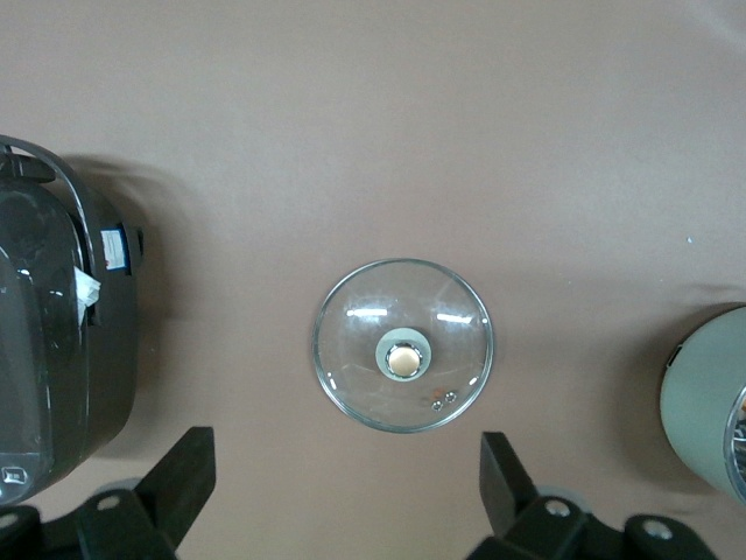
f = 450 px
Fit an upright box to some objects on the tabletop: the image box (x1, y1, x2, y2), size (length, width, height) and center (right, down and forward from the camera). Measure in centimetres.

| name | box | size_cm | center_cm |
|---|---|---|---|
| clear glass lid | [312, 259, 494, 433] | [23.5, 23.1, 5.3] | [3.9, 9.4, 58.0] |

